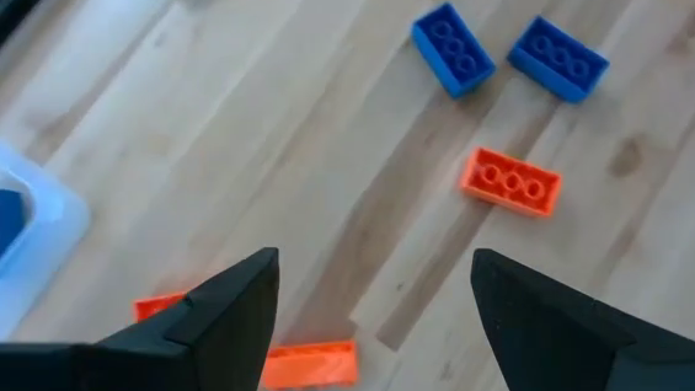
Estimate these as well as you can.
If I'm looking through this camera, how far away is the spot at (452,106)? A rough figure will do.
~0.31 metres.
What's the range from the camera to the spot at (214,304)? A rough figure will do.
~0.07 metres.
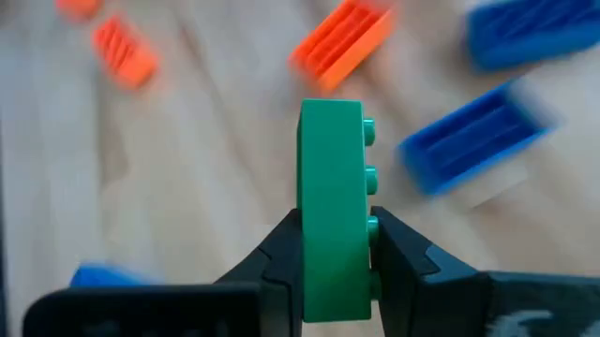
If I'm looking through this camera, how far away is the spot at (562,73)? A rough figure will do.
~0.17 metres.
What's the range from the camera to the spot at (504,102)? A rough figure will do.
~0.16 metres.
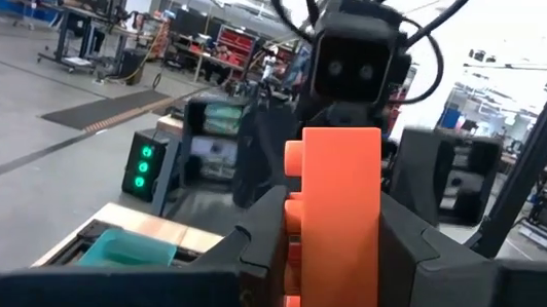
If I'm looking through this camera, how far away is the spot at (45,196)? A rough figure will do.
~2.29 metres.
What's the range from the camera to the spot at (51,73)? A rough figure will do.
~5.07 metres.
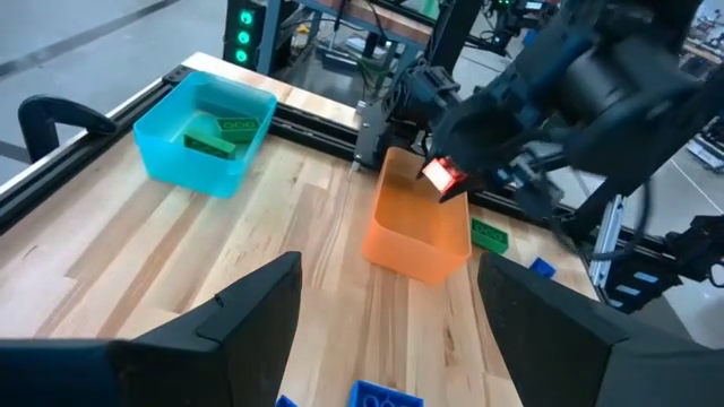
If I'm looking through this camera, how far away is the spot at (373,93)? A rough figure will do.
~2.59 metres.
What's the range from the camera to the spot at (37,326)? A rough figure will do.
~0.29 metres.
